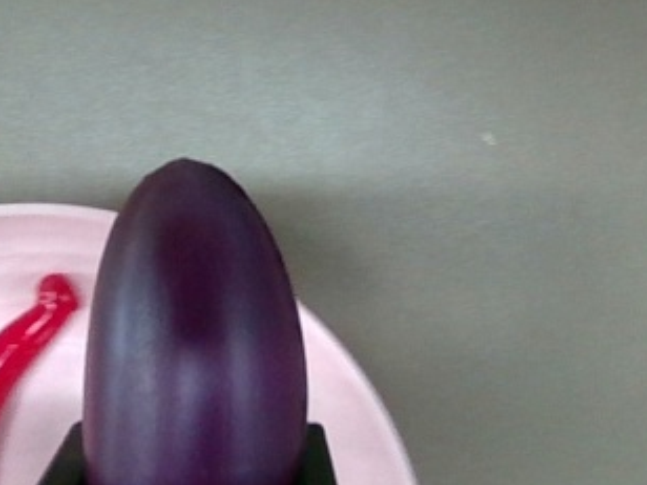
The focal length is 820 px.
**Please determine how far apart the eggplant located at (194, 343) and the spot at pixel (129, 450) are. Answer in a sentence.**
They're about 18 millimetres apart.

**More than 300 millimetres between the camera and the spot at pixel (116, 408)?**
no

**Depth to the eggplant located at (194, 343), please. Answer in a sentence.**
It's about 121 millimetres away.

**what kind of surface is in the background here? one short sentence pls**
It's a plain, flat grey surface, probably a tabletop.

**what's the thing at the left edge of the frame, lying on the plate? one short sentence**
It's a shiny red object that looks like a chili pepper.

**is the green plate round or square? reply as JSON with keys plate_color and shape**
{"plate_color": "pink, not green", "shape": "round"}

